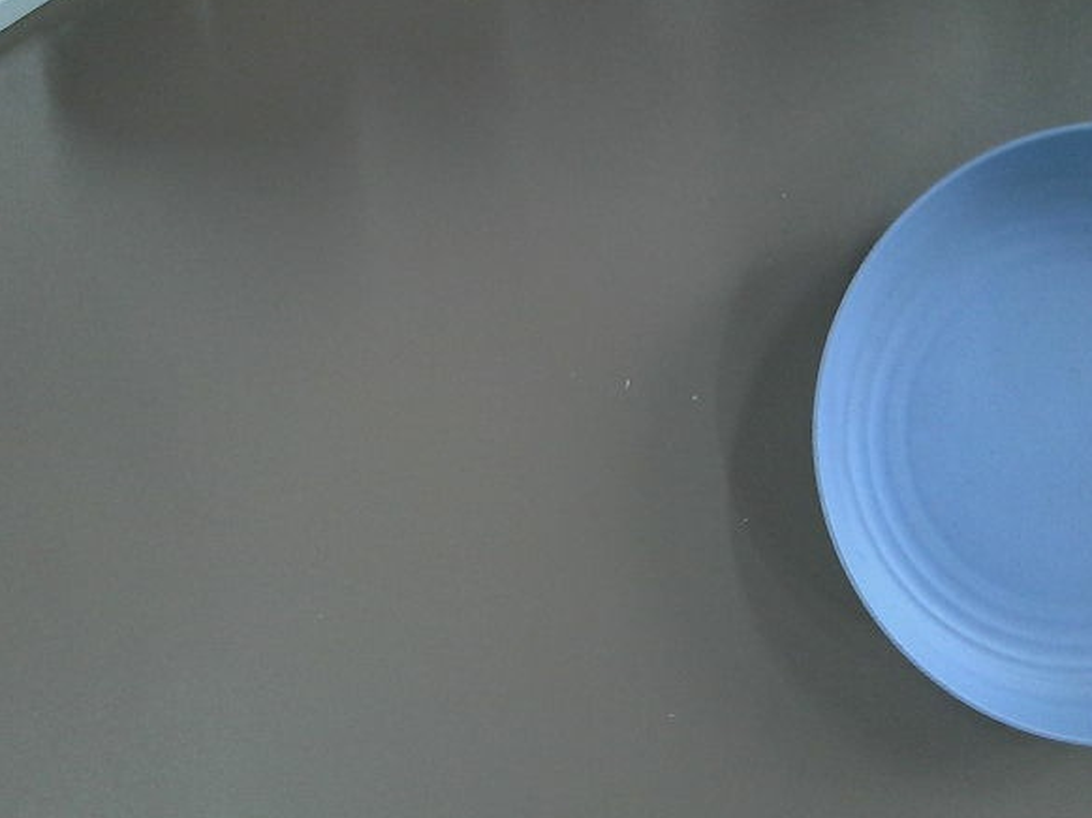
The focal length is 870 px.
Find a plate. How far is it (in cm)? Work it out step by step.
Location: (998, 448)
Edges: (961, 166), (961, 700)
Apparent span = 700 − 166 = 534 px
Real span ≈ 19.2 cm
Distance = focal length × real span ÷ apparent span = 870 × 19.2 ÷ 534 = 31.3 cm
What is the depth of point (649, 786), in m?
0.341
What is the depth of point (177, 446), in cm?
34.5
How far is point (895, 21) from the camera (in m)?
0.344
